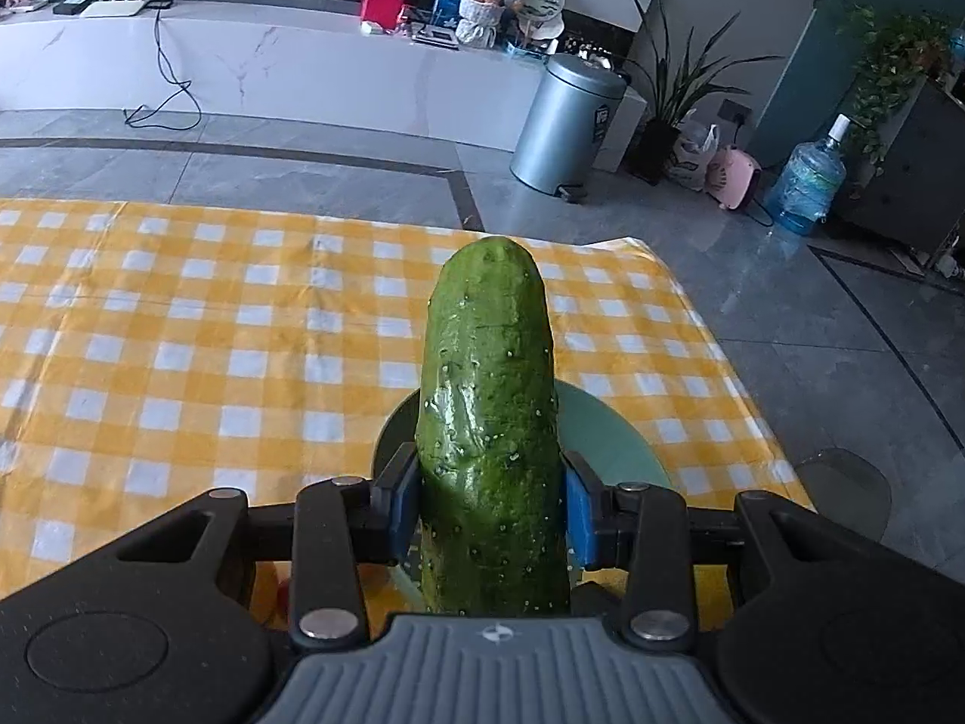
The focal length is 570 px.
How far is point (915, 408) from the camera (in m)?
1.52
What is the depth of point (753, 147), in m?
2.31
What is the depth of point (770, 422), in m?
1.21
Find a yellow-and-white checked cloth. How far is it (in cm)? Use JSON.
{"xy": [92, 364], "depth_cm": 35.5}
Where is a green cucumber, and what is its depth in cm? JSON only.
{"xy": [491, 505], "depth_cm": 11.8}
